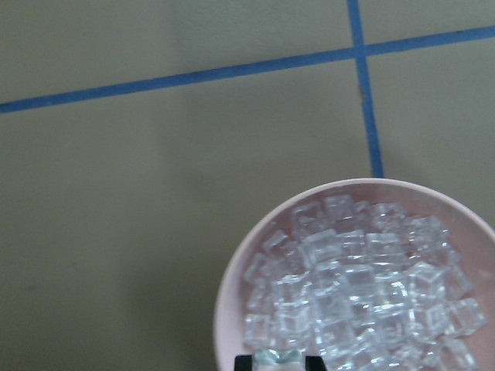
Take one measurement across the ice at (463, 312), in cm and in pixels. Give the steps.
Actual size ≈ 2.6 cm
Edges: (460, 299), (468, 335)
Size in pixels = √((468 − 460)² + (335 − 299)²) = 37 px
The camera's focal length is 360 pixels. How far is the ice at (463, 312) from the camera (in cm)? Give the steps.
Distance from the camera = focal length × actual size ÷ size in pixels = 360 × 2.6 ÷ 37 = 25.3 cm
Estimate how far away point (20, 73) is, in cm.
33.9
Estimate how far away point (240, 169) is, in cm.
32.9
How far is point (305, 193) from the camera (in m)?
0.225
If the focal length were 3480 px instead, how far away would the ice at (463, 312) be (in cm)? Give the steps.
Distance from the camera = focal length × actual size ÷ size in pixels = 3480 × 2.6 ÷ 37 = 244.5 cm
